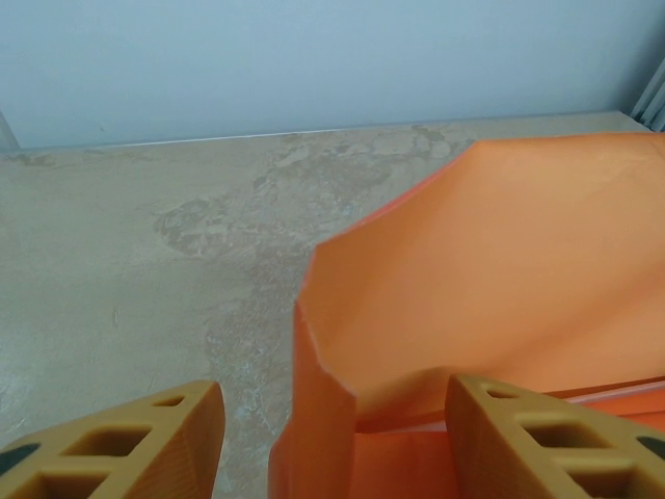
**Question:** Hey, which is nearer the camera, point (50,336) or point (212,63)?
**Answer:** point (50,336)

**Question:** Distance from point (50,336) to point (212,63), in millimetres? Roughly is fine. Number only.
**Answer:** 363

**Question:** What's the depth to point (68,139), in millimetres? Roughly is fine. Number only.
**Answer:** 516

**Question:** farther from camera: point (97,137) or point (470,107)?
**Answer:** point (470,107)

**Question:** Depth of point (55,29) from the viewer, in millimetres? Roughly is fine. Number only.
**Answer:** 434

